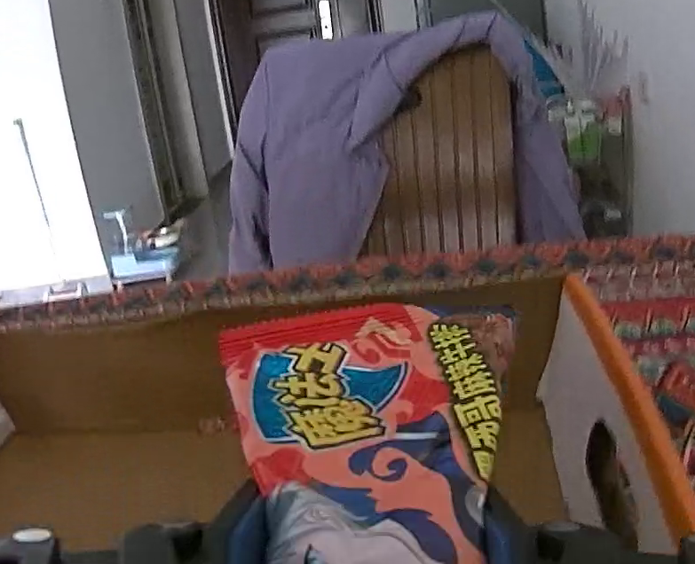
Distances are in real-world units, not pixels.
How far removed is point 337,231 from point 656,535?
0.932 metres

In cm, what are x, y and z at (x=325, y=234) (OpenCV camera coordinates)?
(-3.6, -7.7, 107.3)

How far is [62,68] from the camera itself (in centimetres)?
244.2

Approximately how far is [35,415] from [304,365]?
0.896 feet

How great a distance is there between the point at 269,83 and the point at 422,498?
3.408 feet

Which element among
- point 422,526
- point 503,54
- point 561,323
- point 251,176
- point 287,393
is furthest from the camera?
point 251,176

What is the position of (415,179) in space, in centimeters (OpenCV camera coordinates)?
(10.8, -16.5, 104.7)

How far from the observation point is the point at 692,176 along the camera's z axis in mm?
1357

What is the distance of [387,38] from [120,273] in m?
2.019

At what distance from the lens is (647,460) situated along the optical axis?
173 millimetres

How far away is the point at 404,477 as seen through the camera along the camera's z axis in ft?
0.394

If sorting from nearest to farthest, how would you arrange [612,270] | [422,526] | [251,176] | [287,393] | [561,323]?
[422,526], [287,393], [561,323], [612,270], [251,176]

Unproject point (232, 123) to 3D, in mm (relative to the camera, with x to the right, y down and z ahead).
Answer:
(-818, -1138, 4593)

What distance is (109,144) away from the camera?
2.869 meters

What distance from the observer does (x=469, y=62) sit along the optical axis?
0.999m

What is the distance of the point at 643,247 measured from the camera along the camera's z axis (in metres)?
0.491

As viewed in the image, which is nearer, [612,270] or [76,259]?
[612,270]

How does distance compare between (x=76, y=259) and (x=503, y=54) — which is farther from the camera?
(x=76, y=259)

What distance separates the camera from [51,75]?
2.423 m

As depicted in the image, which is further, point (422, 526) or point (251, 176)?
point (251, 176)

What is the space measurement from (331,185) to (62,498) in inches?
31.67

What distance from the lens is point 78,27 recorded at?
2.583 m

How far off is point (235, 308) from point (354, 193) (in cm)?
75.7
